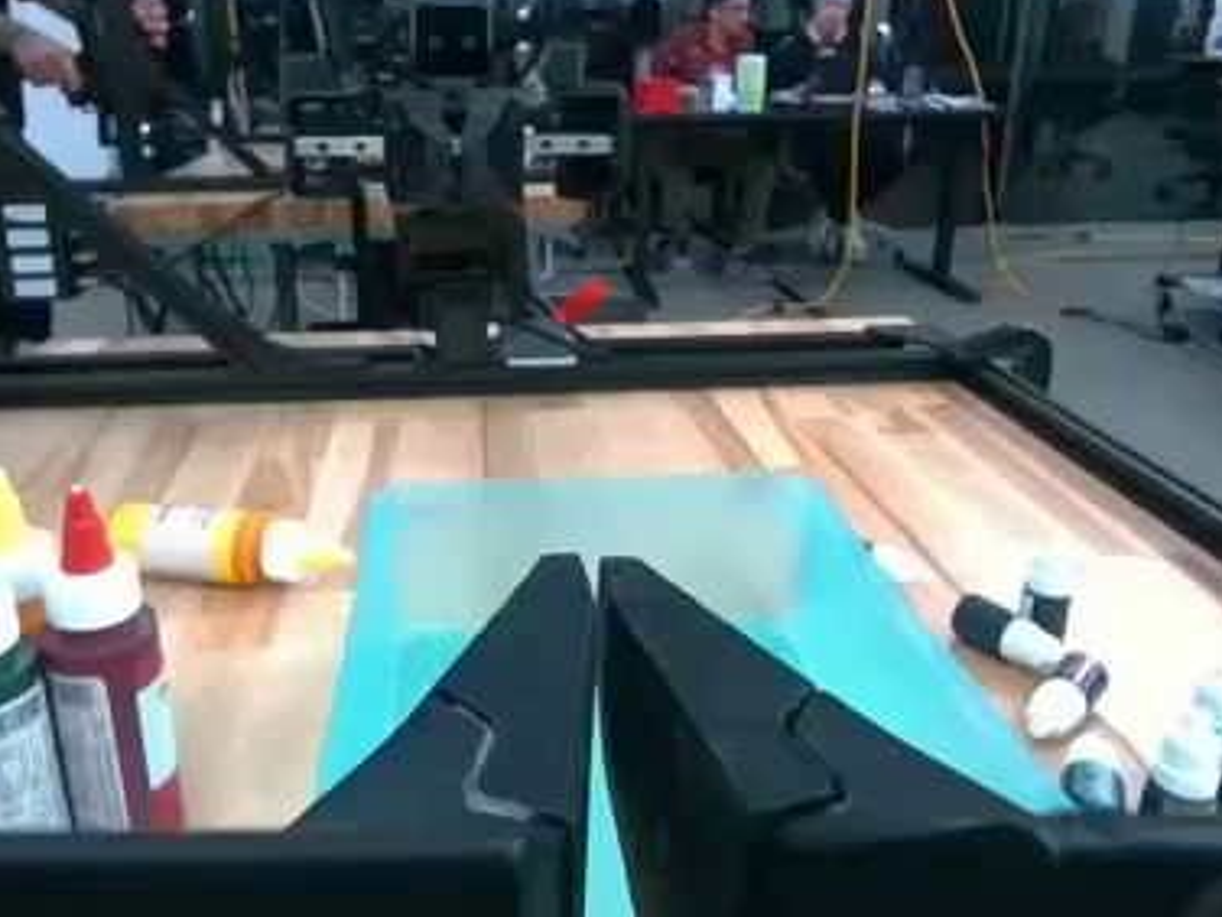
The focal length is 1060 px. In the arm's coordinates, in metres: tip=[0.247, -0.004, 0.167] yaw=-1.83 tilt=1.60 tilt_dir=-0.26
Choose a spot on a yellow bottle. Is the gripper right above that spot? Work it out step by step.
Yellow bottle: pixel (17, 551)
Going straight down, the gripper lands: below the image
Offset right in the image ≈ -0.165 m
Offset up in the image ≈ 0.198 m
Image right, in the arm's axes = (cos(yaw), sin(yaw)) = (cos(-1.83), sin(-1.83)) = (-0.256, -0.967)
Image up, in the arm's axes = (-sin(yaw), cos(yaw)) = (0.967, -0.256)
Move = offset right · image right + offset up · image up = -0.165 · (-0.256, -0.967) + 0.198 · (0.967, -0.256) = (0.234, 0.109) m
Goal = tip + move = (0.247, -0.004) + (0.234, 0.109) = (0.481, 0.105) m
Length of the move = √(0.234² + 0.109²) = 0.258 m
Lined up (within 0.02 m)? 0.258 ≥ 0.02, so no
